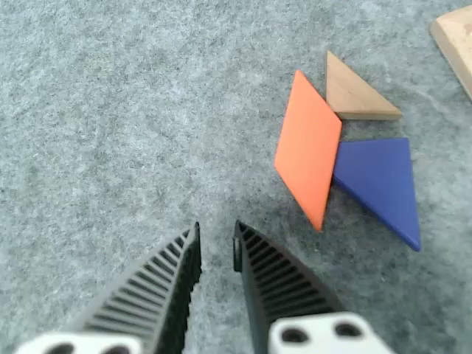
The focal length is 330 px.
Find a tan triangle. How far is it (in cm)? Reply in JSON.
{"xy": [354, 96], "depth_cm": 14.8}
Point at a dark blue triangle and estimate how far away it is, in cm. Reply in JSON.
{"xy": [380, 181], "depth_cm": 13.9}
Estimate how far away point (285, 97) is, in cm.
16.2
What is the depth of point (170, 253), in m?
0.108
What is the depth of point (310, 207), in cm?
14.4
